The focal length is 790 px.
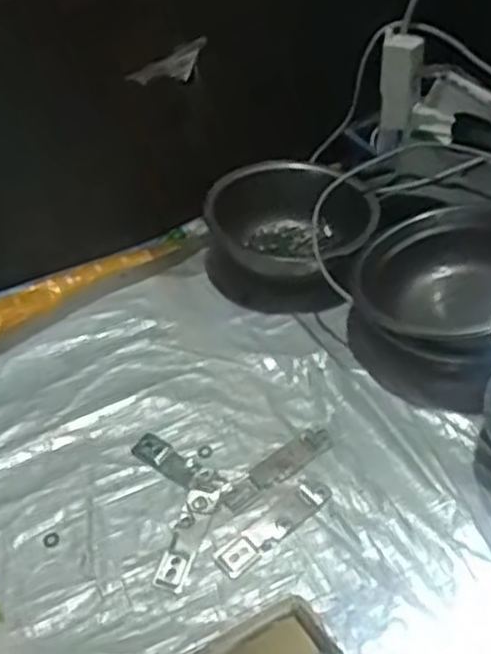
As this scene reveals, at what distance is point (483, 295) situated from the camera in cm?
65.7

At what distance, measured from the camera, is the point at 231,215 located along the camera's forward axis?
0.730 meters

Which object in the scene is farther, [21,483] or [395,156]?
[395,156]

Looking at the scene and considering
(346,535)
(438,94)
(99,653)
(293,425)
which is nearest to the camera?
(99,653)

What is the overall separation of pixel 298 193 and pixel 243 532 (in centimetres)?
34.2

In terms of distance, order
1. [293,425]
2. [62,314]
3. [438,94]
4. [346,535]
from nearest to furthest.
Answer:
[346,535] → [293,425] → [62,314] → [438,94]

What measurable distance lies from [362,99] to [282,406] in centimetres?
35.0

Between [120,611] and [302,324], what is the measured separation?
0.897ft

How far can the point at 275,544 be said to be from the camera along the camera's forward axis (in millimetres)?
506

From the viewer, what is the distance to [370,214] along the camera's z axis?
678 millimetres

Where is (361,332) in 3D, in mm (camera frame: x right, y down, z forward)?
(97, 5, 651)

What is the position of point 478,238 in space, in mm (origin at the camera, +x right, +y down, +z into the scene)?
(195, -74, 649)

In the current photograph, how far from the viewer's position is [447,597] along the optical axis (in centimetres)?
47.7

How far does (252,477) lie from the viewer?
0.545m

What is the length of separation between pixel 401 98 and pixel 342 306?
22.9 centimetres

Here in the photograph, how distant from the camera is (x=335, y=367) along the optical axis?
0.610m

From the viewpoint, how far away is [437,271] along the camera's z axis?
653 millimetres

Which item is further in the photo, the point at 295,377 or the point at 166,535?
the point at 295,377

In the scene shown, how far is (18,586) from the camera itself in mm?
495

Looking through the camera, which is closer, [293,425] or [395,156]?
[293,425]

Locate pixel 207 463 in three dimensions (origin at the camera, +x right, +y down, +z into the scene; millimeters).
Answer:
(-26, 96, 555)

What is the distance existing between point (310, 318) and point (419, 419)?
0.134m

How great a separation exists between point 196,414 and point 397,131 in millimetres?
348
